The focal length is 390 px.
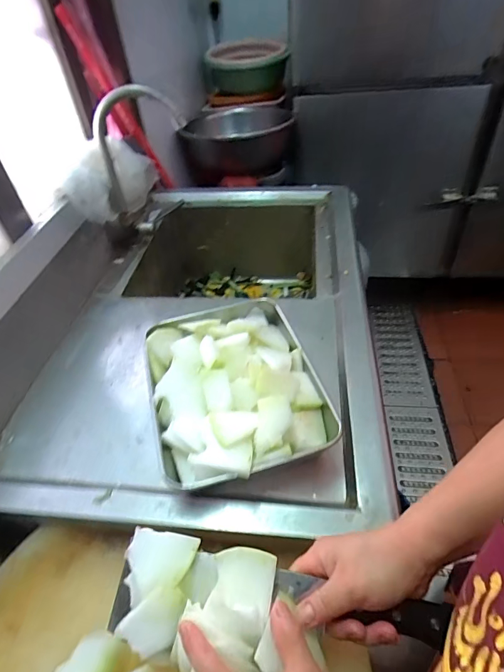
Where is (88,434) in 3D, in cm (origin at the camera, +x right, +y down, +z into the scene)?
(-20.9, 12.6, 50.0)

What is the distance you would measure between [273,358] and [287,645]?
0.281 m

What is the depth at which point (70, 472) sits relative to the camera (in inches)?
18.11

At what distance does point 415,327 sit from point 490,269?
377mm

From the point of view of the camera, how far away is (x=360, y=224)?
1459 millimetres

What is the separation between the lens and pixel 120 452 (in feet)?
1.552

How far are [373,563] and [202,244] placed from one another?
834 millimetres

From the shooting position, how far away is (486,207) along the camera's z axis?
1413 millimetres

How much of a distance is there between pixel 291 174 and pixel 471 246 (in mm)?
804

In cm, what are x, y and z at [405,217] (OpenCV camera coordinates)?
(56.2, -43.2, 142.8)

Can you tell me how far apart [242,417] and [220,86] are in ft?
3.984

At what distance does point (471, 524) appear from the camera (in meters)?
0.313

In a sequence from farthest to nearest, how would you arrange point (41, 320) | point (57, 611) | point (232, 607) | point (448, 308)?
point (448, 308), point (41, 320), point (57, 611), point (232, 607)

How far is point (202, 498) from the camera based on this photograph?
0.417 meters

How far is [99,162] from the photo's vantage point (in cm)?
70.2

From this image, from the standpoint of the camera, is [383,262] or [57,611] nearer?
[57,611]

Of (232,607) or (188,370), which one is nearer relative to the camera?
(232,607)

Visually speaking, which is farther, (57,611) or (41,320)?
(41,320)

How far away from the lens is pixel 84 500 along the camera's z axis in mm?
419

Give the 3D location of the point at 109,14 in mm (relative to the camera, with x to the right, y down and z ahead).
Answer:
(-281, -635, 771)

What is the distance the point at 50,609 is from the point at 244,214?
793 millimetres

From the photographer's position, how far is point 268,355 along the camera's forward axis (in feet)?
1.597

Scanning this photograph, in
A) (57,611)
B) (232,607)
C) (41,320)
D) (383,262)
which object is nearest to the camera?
(232,607)
